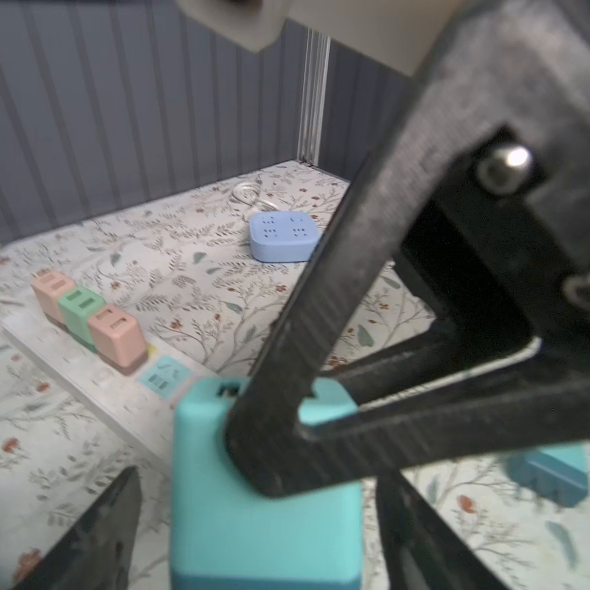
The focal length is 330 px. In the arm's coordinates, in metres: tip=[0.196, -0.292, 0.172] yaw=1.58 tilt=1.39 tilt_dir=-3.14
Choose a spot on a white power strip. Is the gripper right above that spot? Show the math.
White power strip: pixel (134, 402)
Spot straight below the gripper: (255, 486)
Gap right in the image ≈ -0.096 m
Gap up in the image ≈ 0.120 m
Image right, in the arm's axes = (cos(yaw), sin(yaw)) = (cos(1.58), sin(1.58)) = (-0.009, 1.000)
Image up, in the arm's axes = (-sin(yaw), cos(yaw)) = (-1.000, -0.009)
Move = gap right × image right + gap up × image up = -0.096 × (-0.009, 1.000) + 0.120 × (-1.000, -0.009) = (-0.119, -0.097) m
Target = tip + move = (0.196, -0.292) + (-0.119, -0.097) = (0.077, -0.389) m
Distance to move = √((-0.119)² + (-0.097)²) = 0.154 m
Lined up (within 0.02 m)? 0.154 ≥ 0.02, so no
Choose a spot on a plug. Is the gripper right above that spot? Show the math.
Plug: pixel (284, 232)
Spot straight below the gripper: (255, 486)
Gap right in the image ≈ 0.046 m
Gap up in the image ≈ 0.383 m
Image right, in the arm's axes = (cos(yaw), sin(yaw)) = (cos(1.58), sin(1.58)) = (-0.009, 1.000)
Image up, in the arm's axes = (-sin(yaw), cos(yaw)) = (-1.000, -0.009)
Move = gap right × image right + gap up × image up = 0.046 × (-0.009, 1.000) + 0.383 × (-1.000, -0.009) = (-0.383, 0.043) m
Target = tip + move = (0.196, -0.292) + (-0.383, 0.043) = (-0.187, -0.249) m
Distance to move = √((-0.383)² + 0.043²) = 0.385 m
Lined up (within 0.02 m)? 0.385 ≥ 0.02, so no
